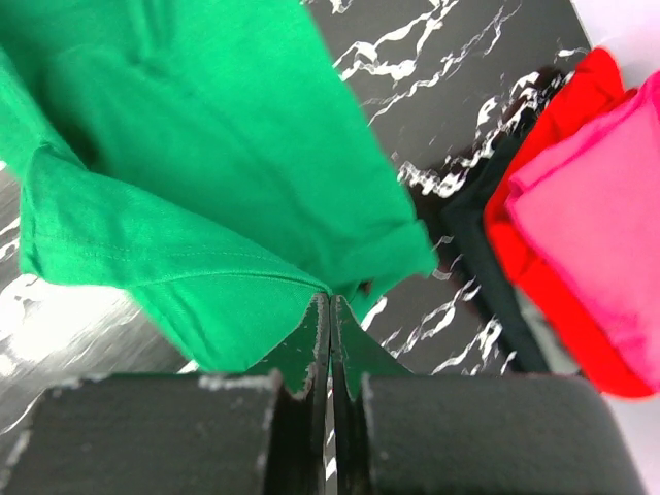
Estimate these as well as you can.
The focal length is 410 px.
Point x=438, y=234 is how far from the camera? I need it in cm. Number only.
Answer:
36.7
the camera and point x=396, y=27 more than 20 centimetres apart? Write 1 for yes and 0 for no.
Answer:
1
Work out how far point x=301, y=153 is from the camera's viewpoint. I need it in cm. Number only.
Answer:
31.1
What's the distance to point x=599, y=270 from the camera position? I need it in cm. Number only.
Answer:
28.5
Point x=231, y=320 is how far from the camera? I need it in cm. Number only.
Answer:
28.7
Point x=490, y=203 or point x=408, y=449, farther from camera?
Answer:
point x=490, y=203
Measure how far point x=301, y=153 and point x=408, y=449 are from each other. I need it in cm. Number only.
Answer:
29.7
